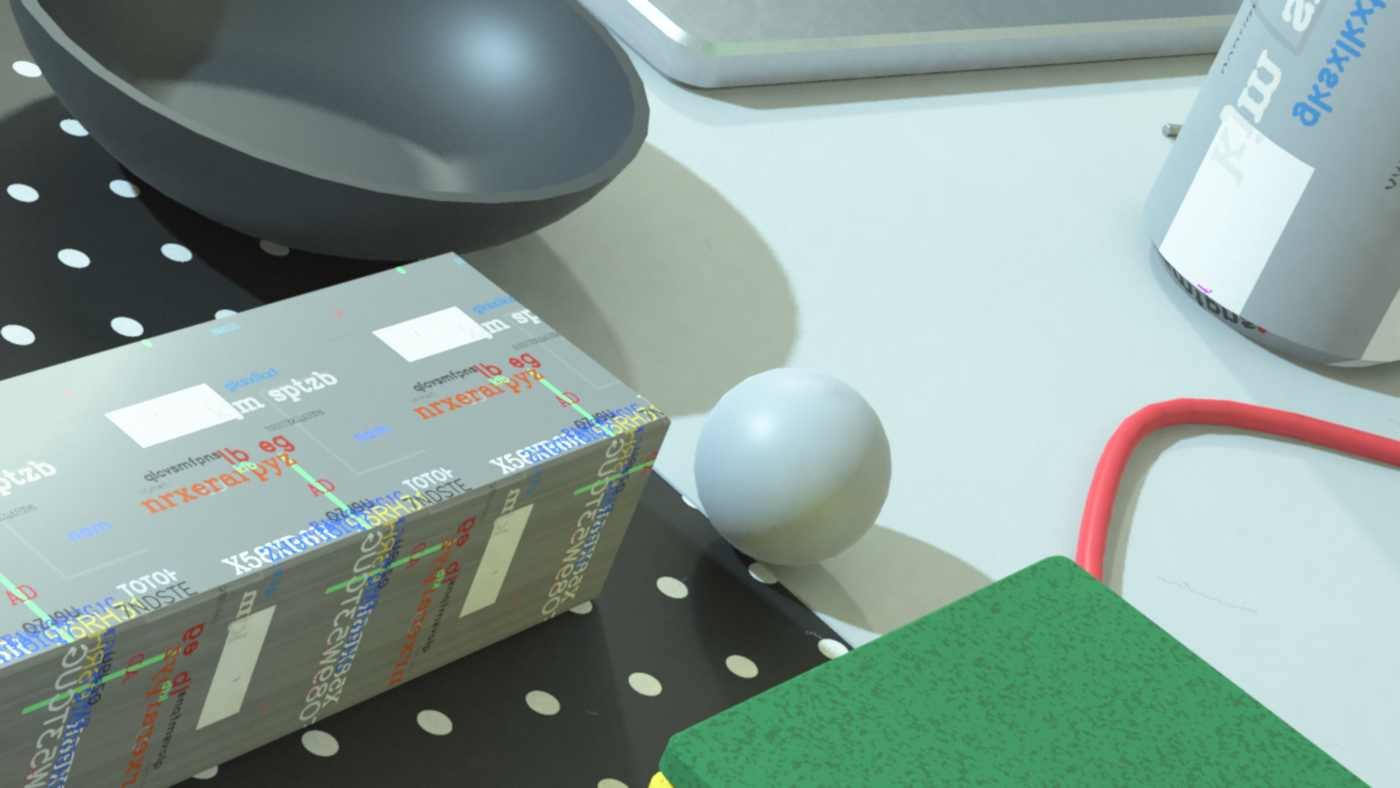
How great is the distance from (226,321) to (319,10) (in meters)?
0.166

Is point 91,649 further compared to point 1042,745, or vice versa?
point 1042,745

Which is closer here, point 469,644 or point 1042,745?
point 1042,745

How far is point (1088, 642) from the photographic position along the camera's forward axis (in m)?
0.467

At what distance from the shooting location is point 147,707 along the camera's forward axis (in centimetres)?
40.6

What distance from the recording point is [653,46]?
0.667 m

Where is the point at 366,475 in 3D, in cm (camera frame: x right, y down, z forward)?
(-4.7, 1.2, 43.7)

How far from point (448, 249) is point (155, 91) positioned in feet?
0.251

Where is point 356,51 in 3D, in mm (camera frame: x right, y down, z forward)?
(-68, -68, 609)

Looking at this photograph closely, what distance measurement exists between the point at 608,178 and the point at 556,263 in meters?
0.041

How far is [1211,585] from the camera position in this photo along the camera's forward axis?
1.868 ft

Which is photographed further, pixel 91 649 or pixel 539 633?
pixel 539 633

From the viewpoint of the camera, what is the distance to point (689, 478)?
1.762 feet

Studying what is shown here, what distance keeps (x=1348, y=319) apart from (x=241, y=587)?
0.318 meters

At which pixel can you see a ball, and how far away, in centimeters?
(792,466), 50.2 centimeters

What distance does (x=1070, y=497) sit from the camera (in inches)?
22.77

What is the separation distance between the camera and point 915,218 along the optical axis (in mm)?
655

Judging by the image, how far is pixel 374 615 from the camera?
44.1 centimetres
